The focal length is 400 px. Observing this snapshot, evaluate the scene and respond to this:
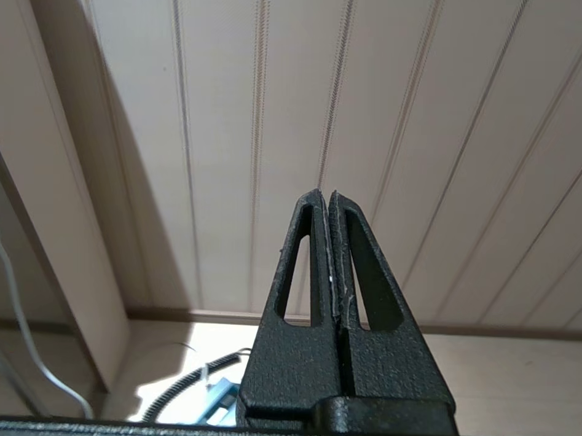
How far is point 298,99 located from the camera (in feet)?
1.562

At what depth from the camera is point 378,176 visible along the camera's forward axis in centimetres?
53.4

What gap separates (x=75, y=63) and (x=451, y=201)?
1.687 ft

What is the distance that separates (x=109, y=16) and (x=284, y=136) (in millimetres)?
241

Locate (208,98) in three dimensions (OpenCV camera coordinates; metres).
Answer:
(-0.103, -0.148, 0.489)

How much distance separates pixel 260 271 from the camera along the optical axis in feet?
2.277

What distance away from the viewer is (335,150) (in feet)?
1.692

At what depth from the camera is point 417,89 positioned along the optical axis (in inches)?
17.69

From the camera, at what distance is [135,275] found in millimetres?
738

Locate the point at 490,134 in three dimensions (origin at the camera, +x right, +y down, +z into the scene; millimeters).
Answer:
(242, -102, 474)

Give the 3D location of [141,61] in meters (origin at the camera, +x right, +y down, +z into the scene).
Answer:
(-0.177, -0.186, 0.466)

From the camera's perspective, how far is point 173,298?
0.775 m

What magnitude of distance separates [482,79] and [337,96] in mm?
160

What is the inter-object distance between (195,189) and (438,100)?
0.352 metres

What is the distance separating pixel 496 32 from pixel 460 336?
54.2 centimetres

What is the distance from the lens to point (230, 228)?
631 millimetres

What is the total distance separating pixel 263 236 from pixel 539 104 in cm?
41.0

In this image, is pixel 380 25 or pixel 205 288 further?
pixel 205 288

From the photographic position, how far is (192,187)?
1.920 ft

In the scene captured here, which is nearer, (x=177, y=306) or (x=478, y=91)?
(x=478, y=91)

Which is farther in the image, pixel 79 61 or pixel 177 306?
pixel 177 306
